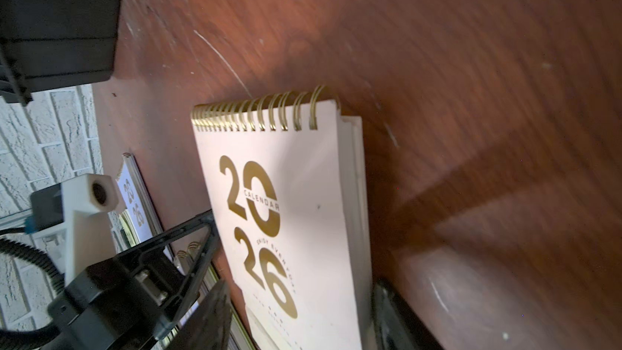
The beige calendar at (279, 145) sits 0.055 metres from the gripper's fingertips.
